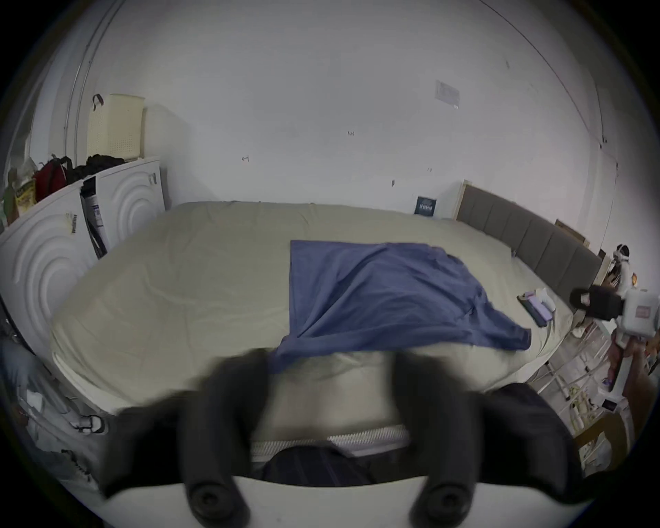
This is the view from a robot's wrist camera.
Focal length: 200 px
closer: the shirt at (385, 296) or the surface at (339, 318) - The surface at (339, 318).
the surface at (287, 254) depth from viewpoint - 579 mm.
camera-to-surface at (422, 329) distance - 369 mm.
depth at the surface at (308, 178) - 1157 mm.
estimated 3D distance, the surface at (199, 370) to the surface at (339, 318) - 273 mm.
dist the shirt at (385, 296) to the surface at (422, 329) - 114 mm.
